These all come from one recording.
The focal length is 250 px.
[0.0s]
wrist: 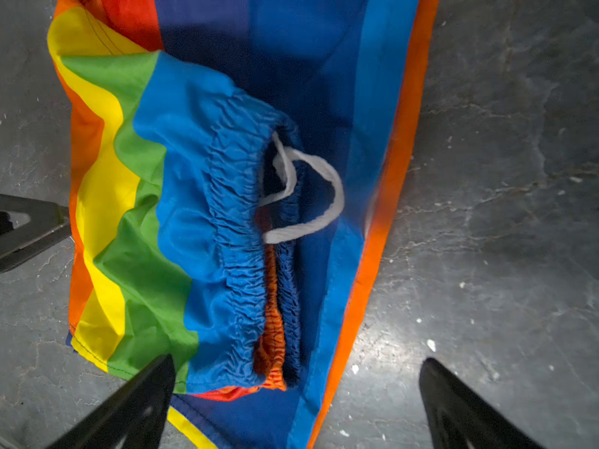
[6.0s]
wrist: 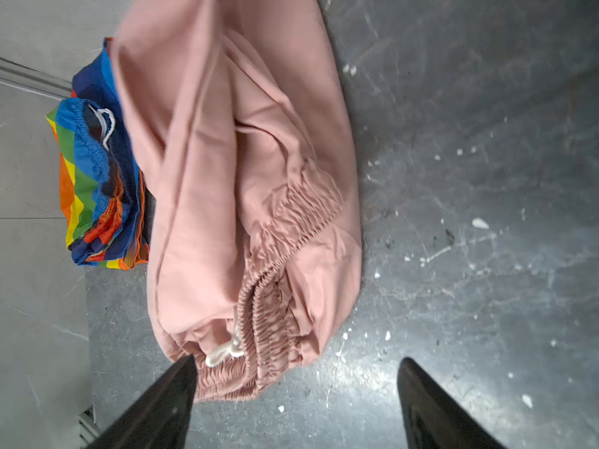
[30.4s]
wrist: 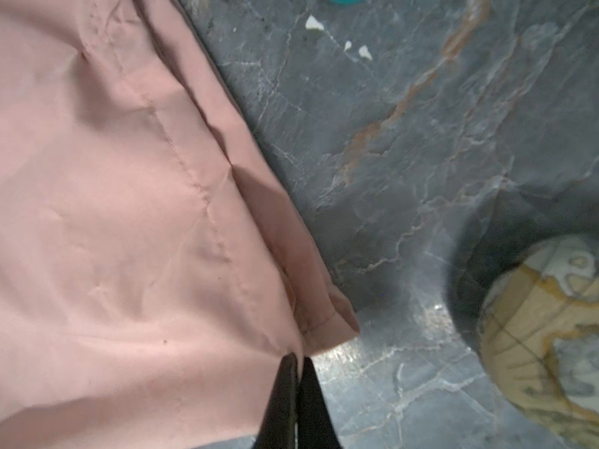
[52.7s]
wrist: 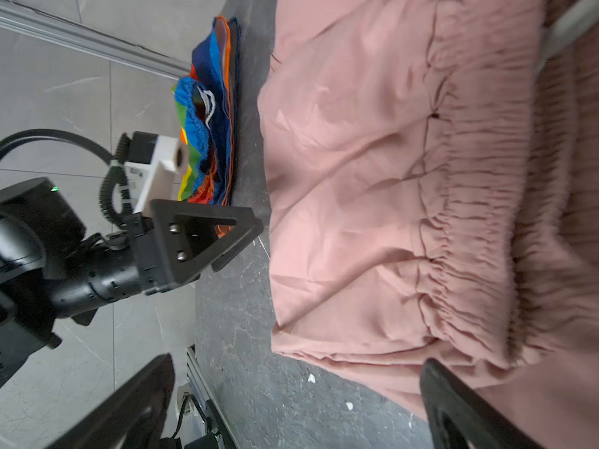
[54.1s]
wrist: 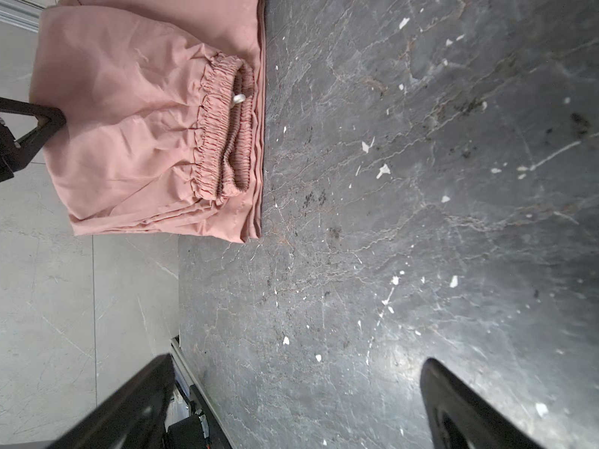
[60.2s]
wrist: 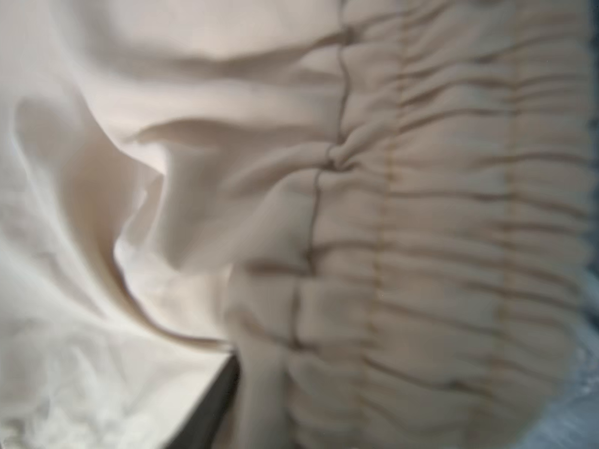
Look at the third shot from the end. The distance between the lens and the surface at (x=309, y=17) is 21 centimetres.
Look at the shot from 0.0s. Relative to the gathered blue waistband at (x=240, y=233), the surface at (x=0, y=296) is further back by 23 centimetres.
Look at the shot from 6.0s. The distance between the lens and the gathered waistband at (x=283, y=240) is 17 centimetres.
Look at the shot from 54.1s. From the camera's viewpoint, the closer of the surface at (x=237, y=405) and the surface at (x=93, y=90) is the surface at (x=93, y=90).
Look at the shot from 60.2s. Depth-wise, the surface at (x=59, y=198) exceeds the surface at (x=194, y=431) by 5 centimetres.
